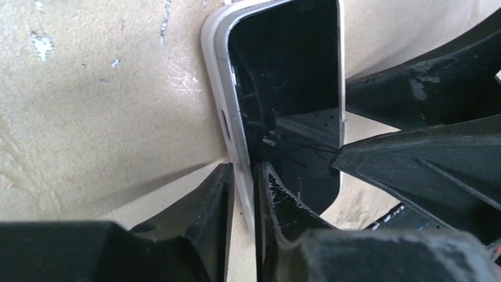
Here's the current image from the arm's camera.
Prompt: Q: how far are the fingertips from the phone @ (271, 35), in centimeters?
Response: roughly 6 cm

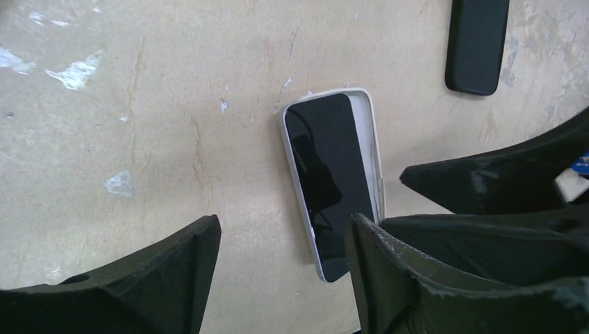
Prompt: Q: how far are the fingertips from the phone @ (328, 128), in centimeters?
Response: roughly 12 cm

